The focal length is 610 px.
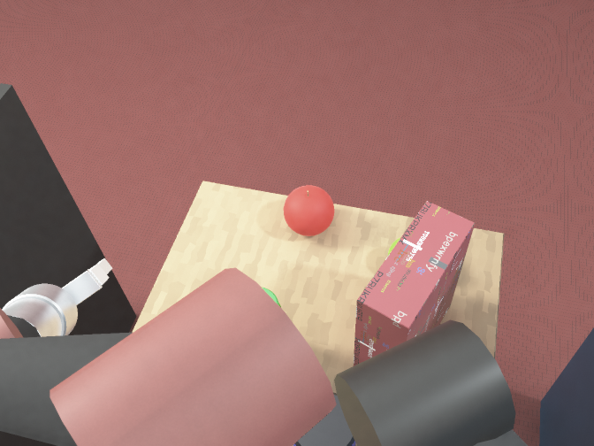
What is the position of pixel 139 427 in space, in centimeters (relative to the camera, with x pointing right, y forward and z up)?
(-5.5, 21.6, -7.1)

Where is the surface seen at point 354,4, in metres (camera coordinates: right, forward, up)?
(0.224, 2.397, 0.855)

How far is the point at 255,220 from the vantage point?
39.07 inches

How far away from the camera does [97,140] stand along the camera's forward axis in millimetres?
2007

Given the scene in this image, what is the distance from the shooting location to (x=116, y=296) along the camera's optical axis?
4.847 ft

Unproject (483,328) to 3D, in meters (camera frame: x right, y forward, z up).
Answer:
(0.263, 0.855, -0.150)

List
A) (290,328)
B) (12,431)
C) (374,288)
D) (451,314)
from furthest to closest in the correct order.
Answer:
1. (451,314)
2. (374,288)
3. (12,431)
4. (290,328)

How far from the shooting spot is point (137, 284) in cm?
166.7

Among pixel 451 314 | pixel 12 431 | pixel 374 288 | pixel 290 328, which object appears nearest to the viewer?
pixel 290 328

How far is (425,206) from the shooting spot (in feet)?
2.414

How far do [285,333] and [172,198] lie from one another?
165.0 cm

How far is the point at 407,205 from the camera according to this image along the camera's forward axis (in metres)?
1.781

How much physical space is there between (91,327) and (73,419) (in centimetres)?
124.1

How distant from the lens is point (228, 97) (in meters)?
2.101

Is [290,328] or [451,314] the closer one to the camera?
[290,328]

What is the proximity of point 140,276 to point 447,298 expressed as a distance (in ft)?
3.515

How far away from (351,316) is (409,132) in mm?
1198

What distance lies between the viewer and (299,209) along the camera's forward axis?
0.917m

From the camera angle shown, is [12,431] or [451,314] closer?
[12,431]

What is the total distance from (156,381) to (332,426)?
1.858 feet

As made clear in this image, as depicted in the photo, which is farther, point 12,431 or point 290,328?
point 12,431

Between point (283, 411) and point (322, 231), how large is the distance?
71.0 centimetres

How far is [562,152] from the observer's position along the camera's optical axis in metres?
1.876
